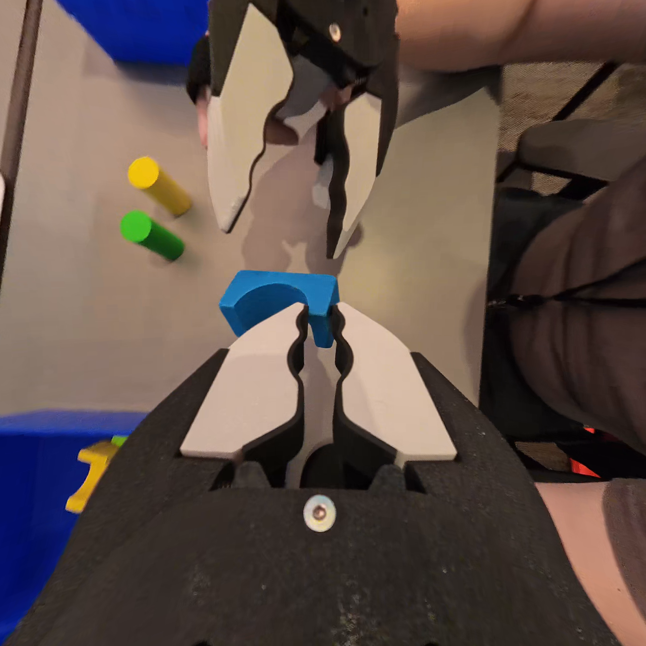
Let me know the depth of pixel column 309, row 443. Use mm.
Approximately 312 mm.
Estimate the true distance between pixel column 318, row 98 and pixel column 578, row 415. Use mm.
My estimate is 476 mm.
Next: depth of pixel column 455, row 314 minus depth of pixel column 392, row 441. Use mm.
251 mm farther.
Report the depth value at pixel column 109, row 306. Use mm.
The camera is 323 mm from pixel column 109, row 306.
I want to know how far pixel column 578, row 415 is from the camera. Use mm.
Estimated at 363 mm.
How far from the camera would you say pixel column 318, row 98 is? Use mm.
It's roughly 179 mm from the lens.
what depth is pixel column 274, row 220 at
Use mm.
I'd say 325 mm.
